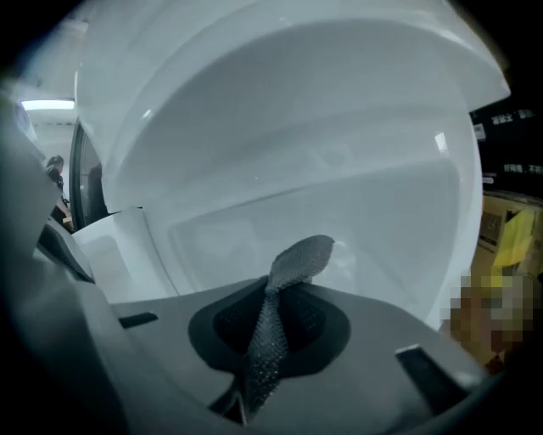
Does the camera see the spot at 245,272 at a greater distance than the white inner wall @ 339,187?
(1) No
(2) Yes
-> 2
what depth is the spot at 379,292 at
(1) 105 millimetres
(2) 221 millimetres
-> 2
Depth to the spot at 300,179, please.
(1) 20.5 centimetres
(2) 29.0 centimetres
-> 1
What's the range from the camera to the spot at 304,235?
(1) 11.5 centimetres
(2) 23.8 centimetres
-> 2
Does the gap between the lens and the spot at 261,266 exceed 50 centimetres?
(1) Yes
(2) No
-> 2
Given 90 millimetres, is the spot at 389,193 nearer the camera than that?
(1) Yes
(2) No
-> 2
